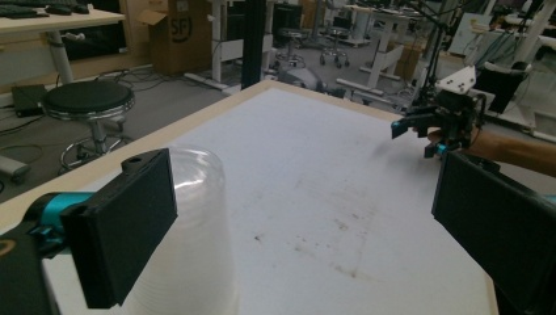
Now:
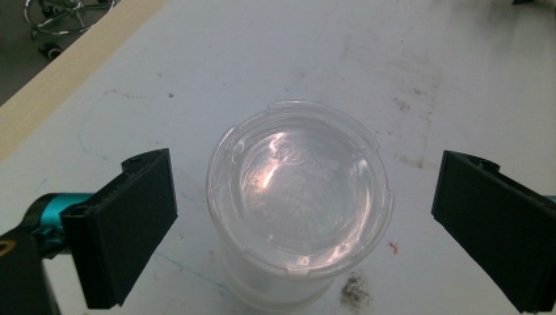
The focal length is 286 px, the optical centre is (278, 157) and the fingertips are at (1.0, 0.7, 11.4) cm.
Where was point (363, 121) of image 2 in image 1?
[306, 234]
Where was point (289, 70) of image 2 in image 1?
[250, 192]
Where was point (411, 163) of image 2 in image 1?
[345, 272]
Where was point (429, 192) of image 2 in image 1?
[362, 298]
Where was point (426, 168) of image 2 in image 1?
[359, 278]
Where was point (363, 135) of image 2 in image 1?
[304, 246]
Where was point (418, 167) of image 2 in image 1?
[352, 276]
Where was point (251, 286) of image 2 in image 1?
out of view
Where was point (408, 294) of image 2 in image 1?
out of view
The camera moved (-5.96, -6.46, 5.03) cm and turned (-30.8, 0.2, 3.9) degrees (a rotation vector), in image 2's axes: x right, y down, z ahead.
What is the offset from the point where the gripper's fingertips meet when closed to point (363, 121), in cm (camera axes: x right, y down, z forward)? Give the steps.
Same point in image 1: (306, 234)
Lens distortion: small
Corrected for the turn = (306, 234) rotated by (30.8, -0.2, -3.9) degrees = (305, 74)
Disparity in x = 305 − 363 = -58 px
Pixels from centre = 305 − 278 = 27 px
Depth = (focal length × move right − pixels from centre × move ahead) / disparity = (286 × (-5.96) − 27 × 5.03) / (-58) = (-1704.56 − 135.81) / (-58) = -1840.37 / (-58) = 31.7 cm
Right of the camera = (x − centre x) × depth / focal length = (363 − 278) × 31.7 / 286 = 9.4 cm
Down from the camera = (y − centre y) × depth / focal length = (121 − 157) × 31.7 / 286 = -4.0 cm
Offset = (right, down, depth) − fingertips = (9.4, -4.0, 31.7) − (1.0, 0.7, 11.4) = (8.4, -4.7, 20.3) cm
Between the fingers? no
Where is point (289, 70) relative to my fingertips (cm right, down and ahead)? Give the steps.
Same point in image 1: (250, 192)
Lens distortion: small
Corrected for the turn = (250, 192) rotated by (30.8, -0.2, -3.9) degrees = (244, 33)
Disparity in x = 244 − 289 = -45 px
Pixels from centre = 244 − 278 = -34 px
Depth = (focal length × move right − pixels from centre × move ahead) / disparity = (286 × (-5.96) − (-34) × 5.03) / (-45) = (-1704.56 − (-171.02)) / (-45) = -1533.54 / (-45) = 34.1 cm
Right of the camera = (x − centre x) × depth / focal length = (289 − 278) × 34.1 / 286 = 1.3 cm
Down from the camera = (y − centre y) × depth / focal length = (70 − 157) × 34.1 / 286 = -10.4 cm
Offset = (right, down, depth) − fingertips = (1.3, -10.4, 34.1) − (1.0, 0.7, 11.4) = (0.3, -11.1, 22.7) cm
Between the fingers? no
